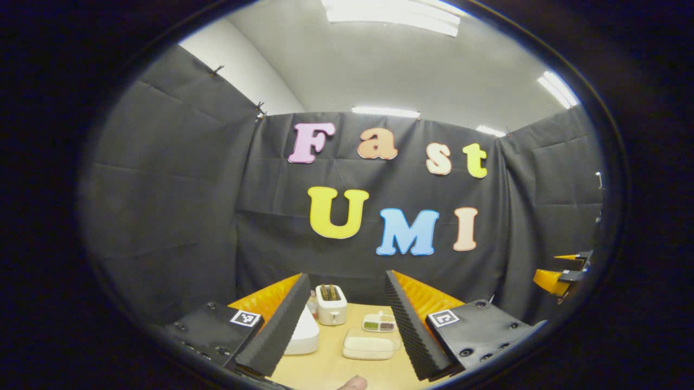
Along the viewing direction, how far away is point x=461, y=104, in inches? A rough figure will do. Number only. 82
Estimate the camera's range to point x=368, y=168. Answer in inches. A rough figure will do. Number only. 42
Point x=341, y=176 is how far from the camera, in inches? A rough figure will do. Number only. 42
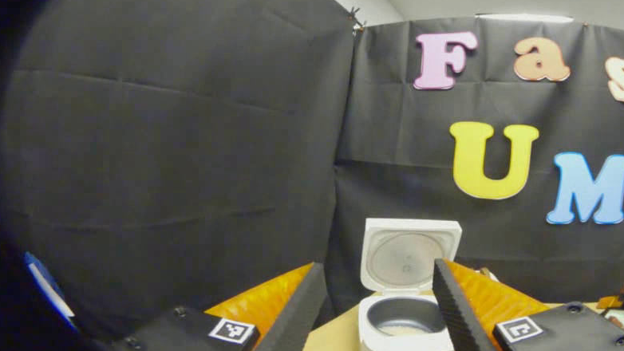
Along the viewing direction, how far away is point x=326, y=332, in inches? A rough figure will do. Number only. 25
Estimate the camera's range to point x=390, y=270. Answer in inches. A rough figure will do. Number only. 25
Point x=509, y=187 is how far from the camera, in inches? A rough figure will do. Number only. 29
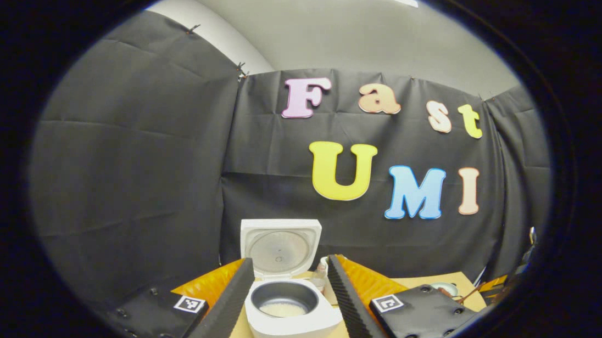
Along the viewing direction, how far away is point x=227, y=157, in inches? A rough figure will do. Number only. 43
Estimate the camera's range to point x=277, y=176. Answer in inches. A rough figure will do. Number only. 38
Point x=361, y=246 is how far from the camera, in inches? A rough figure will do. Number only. 32
